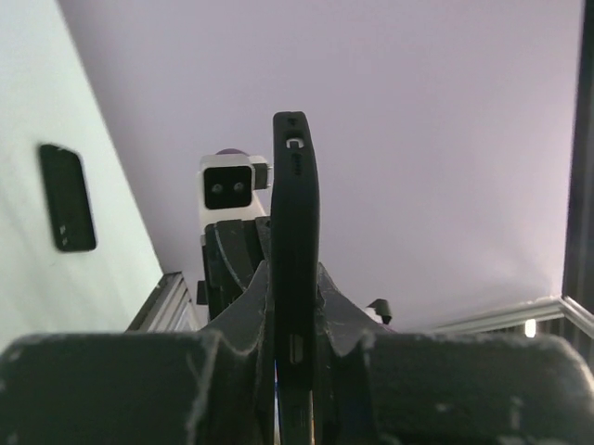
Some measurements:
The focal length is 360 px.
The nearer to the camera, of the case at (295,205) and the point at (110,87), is the case at (295,205).
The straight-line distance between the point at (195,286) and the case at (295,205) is 0.838 m.
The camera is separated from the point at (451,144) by 0.777 m.
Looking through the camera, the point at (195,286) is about 0.878 m away.
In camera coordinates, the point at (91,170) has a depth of 0.588 m.
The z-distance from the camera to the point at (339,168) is 0.787 m.
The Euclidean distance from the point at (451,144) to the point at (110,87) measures 0.709 m.
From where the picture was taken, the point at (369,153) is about 0.778 m away.
